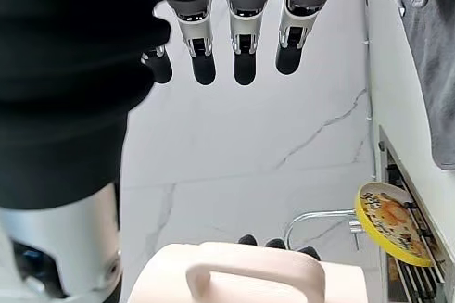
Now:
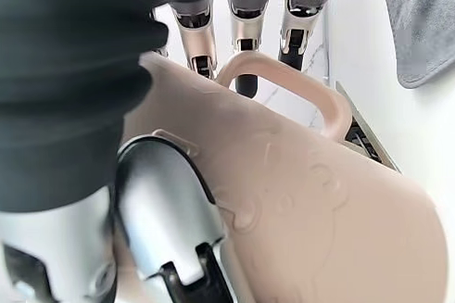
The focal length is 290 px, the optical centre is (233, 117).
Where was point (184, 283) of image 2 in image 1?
out of view
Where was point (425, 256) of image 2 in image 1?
out of view
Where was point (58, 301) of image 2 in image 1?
on the gripper
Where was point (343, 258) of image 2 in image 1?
out of view
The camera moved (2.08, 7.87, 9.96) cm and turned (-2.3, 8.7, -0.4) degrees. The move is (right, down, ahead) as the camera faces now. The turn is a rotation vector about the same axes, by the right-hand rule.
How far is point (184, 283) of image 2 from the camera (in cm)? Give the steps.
Match in image 1: out of view, so can't triangulate
Depth by eye ~ 7.8 cm
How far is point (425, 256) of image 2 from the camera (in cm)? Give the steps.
Match in image 1: out of view, so can't triangulate
Depth by eye ~ 11.0 cm
